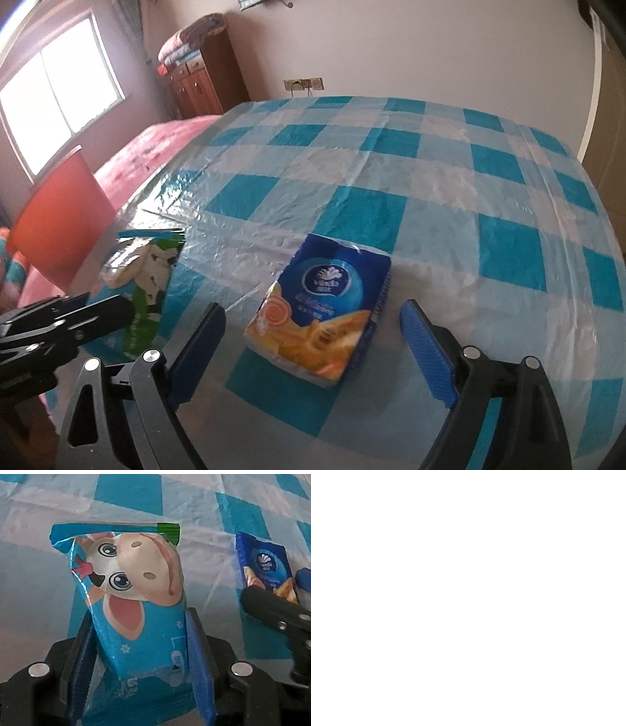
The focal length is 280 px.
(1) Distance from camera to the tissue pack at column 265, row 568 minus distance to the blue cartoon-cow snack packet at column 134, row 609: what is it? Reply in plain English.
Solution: My estimate is 4 inches.
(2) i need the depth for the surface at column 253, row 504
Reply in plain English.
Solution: 11 inches.
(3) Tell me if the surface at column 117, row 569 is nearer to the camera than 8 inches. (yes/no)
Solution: yes
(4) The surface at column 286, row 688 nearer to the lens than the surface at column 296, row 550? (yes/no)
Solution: yes
